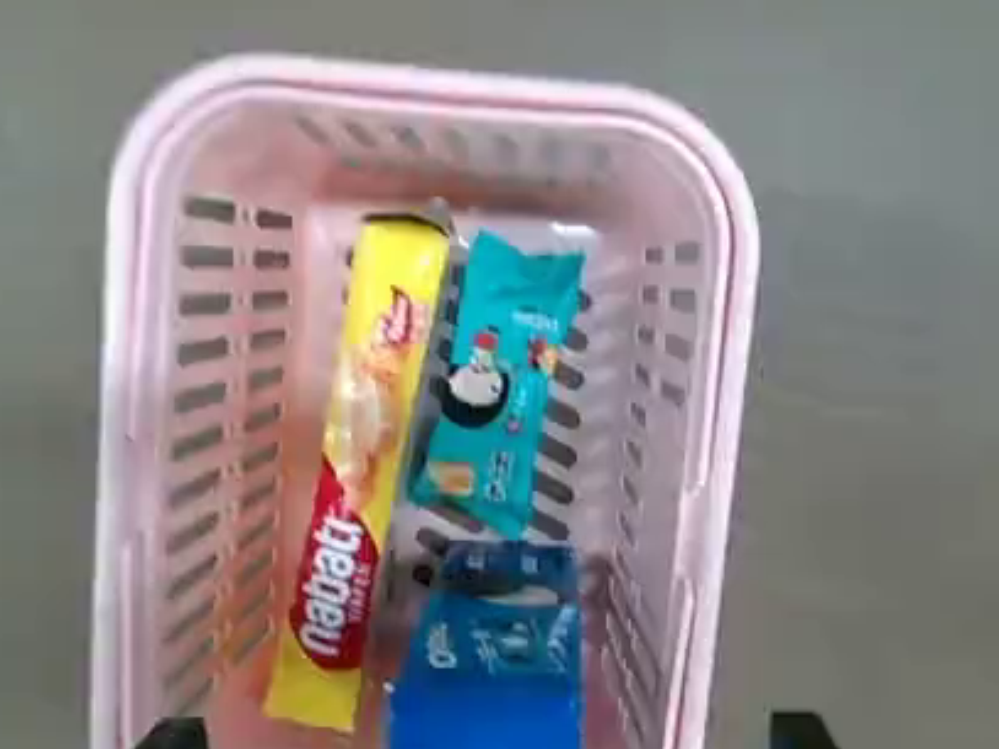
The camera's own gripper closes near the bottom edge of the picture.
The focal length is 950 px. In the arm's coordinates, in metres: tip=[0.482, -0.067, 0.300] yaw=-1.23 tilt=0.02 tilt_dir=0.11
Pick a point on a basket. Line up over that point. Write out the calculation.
Basket: pixel (158, 359)
Going straight down, the gripper lands at: (530, 455)
Gap right in the image ≈ -0.118 m
Gap up in the image ≈ 0.050 m
Image right, in the arm's axes = (cos(yaw), sin(yaw)) = (cos(-1.23), sin(-1.23)) = (0.334, -0.942)
Image up, in the arm's axes = (-sin(yaw), cos(yaw)) = (0.942, 0.334)
Move = gap right * image right + gap up * image up = -0.118 * (0.334, -0.942) + 0.050 * (0.942, 0.334) = (0.008, 0.128) m
New position = tip + move = (0.482, -0.067) + (0.008, 0.128) = (0.490, 0.061) m
Length of the move = sqrt(0.008^2 + 0.128^2) = 0.128 m
Lined up to begin with (within 0.02 m)? 0.128 >= 0.02, so no
